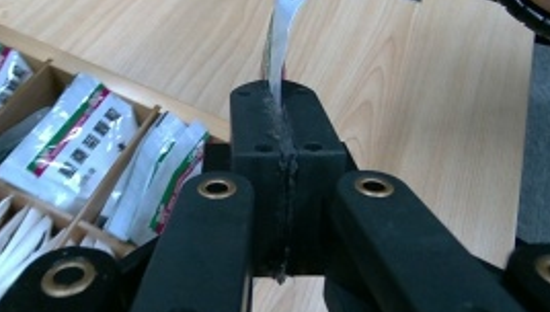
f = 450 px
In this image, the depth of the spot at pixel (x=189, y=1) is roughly 15 in.
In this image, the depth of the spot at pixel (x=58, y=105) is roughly 8 in.
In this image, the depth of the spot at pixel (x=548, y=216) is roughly 44 in.
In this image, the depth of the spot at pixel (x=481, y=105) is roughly 14 in.
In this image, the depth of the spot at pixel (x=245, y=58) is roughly 14 in.
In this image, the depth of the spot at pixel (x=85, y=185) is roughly 8 in.
